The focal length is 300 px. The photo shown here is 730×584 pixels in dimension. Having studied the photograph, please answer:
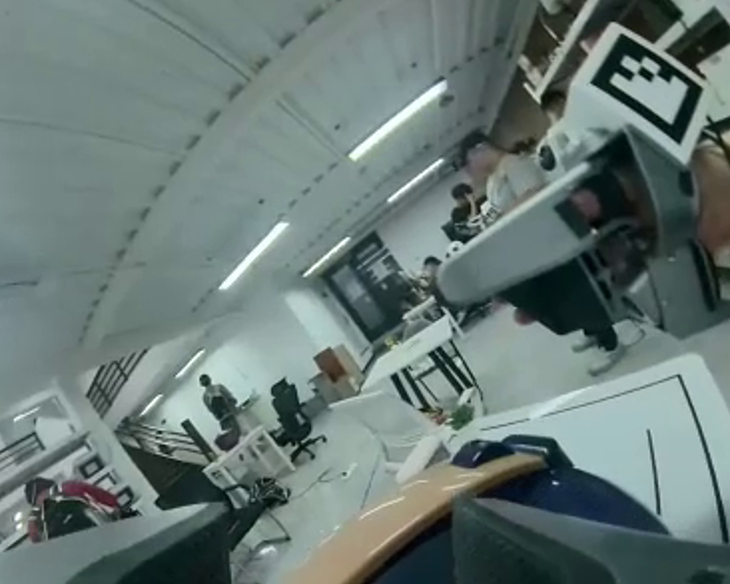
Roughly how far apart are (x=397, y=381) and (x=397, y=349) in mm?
298

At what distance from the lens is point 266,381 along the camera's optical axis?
4.711m

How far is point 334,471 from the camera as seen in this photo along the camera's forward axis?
268.3cm

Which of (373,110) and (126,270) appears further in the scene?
(373,110)

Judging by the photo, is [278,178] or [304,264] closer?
[278,178]

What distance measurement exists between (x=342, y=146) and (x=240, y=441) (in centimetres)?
378.3

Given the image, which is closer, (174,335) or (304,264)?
(174,335)

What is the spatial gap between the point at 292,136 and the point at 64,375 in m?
3.411

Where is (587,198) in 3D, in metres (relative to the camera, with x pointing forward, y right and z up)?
(0.132, 0.107, 0.050)

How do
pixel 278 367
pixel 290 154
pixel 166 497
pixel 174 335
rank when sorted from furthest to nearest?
pixel 278 367 > pixel 174 335 > pixel 290 154 > pixel 166 497

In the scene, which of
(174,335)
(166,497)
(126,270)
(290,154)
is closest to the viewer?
(166,497)

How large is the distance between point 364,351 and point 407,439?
391.3 centimetres

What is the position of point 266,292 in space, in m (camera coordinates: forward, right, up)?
(4.834, -1.615, 0.034)

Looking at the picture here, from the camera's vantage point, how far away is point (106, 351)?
286.1cm

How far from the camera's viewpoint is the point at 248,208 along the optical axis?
3.312 metres

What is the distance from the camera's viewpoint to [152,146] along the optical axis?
1.713 m

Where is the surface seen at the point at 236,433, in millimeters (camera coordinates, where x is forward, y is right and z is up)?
(3238, -1611, -1715)

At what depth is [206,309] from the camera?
178.99 inches

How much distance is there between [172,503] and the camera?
1660 millimetres

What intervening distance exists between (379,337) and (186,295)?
10.475 ft

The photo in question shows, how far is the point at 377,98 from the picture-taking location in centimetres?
307.4

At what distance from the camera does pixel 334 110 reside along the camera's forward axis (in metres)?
2.828

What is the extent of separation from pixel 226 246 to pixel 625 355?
414.8cm
